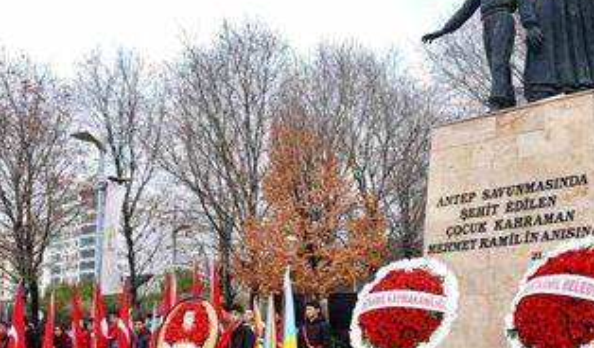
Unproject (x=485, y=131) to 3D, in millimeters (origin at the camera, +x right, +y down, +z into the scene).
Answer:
(2371, -536, 10215)

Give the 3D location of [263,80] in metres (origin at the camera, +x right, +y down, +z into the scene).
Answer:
(-1.13, -3.24, 28.36)

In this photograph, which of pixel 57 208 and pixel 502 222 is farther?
pixel 57 208

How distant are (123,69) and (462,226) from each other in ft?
73.0

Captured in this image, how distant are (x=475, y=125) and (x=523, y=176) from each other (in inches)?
40.4

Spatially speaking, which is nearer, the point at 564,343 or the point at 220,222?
the point at 564,343

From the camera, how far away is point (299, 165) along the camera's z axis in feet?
88.4

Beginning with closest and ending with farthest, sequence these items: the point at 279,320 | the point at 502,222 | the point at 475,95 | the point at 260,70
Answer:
the point at 502,222 < the point at 279,320 < the point at 475,95 < the point at 260,70

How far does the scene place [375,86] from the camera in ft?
99.9

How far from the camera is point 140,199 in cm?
3172

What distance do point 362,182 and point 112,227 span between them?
498 inches

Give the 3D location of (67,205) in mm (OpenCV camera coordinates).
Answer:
(-7819, 1063, 28274)

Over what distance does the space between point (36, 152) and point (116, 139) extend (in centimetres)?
393

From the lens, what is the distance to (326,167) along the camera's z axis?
2720 cm

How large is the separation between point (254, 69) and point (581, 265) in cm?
2278

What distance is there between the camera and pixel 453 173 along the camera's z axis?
34.1ft

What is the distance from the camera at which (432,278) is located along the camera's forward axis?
24.4 ft

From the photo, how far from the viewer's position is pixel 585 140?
30.0 ft

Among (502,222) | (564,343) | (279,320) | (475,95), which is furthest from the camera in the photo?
(475,95)

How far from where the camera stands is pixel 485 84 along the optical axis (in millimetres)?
23916

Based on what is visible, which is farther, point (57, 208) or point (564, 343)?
point (57, 208)

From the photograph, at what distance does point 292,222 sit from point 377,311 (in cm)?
1925

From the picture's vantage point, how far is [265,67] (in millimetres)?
28480
